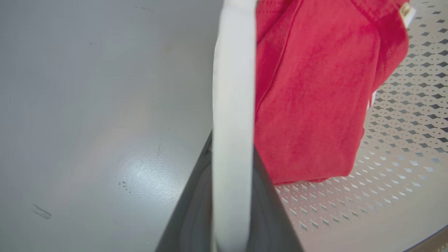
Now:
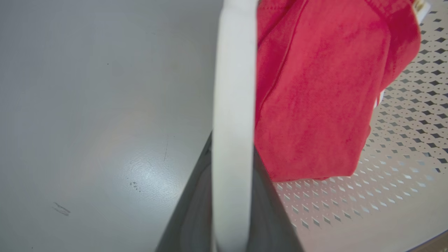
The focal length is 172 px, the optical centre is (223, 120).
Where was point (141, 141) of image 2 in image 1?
[130, 135]
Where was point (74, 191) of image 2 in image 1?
[55, 192]
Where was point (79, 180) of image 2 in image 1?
[60, 180]
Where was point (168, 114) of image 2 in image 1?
[161, 104]
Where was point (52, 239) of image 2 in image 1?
[35, 243]
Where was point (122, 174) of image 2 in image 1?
[110, 172]
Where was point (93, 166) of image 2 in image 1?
[76, 163]
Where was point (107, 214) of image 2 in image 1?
[95, 217]
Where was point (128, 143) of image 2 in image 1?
[115, 138]
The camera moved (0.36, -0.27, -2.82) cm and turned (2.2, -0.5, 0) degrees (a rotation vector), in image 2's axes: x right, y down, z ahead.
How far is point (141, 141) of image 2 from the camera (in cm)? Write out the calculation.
Same point in image 1: (130, 135)
Lens distortion: small
Without the rotation = (130, 135) rotated by (-2.2, 0.5, 0) degrees = (132, 142)
Parallax in x = 132 − 141 = -9 px, too small to triangulate
Estimated depth ≈ 20.7 cm
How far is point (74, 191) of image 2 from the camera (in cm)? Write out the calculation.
Same point in image 1: (55, 192)
Lens distortion: too large to triangulate
Estimated depth ≈ 19.8 cm
